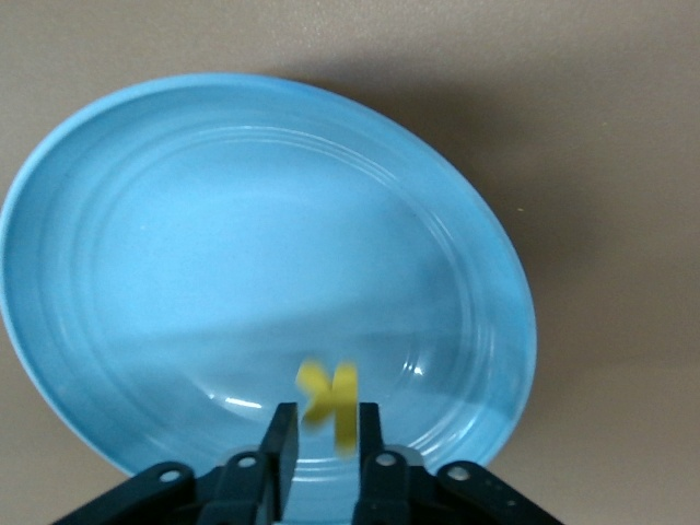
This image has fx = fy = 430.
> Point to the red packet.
Red packet not found.
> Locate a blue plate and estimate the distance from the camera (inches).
x=273, y=218, 5.9in
